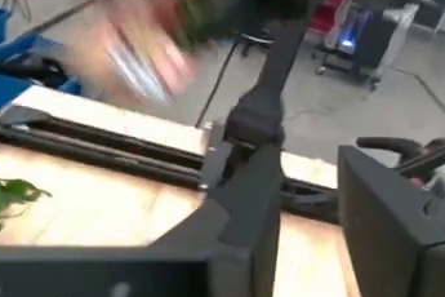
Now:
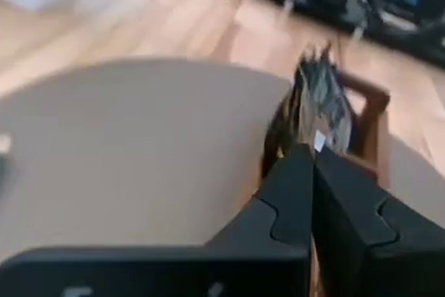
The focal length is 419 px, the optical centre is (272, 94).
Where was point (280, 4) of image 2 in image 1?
[195, 189]
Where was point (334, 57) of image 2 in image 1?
hidden
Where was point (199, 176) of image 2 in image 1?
out of view
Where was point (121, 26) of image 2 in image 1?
out of view
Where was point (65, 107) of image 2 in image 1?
out of view
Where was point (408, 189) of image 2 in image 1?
out of view
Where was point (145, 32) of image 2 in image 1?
out of view
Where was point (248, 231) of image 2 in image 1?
on the gripper
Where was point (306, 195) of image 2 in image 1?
on the gripper
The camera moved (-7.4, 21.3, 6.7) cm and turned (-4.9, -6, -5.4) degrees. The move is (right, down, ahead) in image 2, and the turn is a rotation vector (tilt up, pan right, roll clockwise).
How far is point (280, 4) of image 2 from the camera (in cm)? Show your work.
In image 1: (195, 189)
Lens distortion: small
Without the rotation = (195, 189) rotated by (4.9, 6, 5.4) degrees = (234, 146)
Disparity in y = 146 - 4 = 142 px
Pixels from centre = 146 - 94 = 52 px
Depth = (focal length * move down - pixels from centre * move ahead) / disparity = (419 * 21.3 - 52 * 6.7) / 142 = (8924.7 - 348.4) / 142 = 8576.3 / 142 = 60.4 cm
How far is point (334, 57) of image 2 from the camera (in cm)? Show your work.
In image 1: hidden, so can't triangulate
Depth: about 51.7 cm
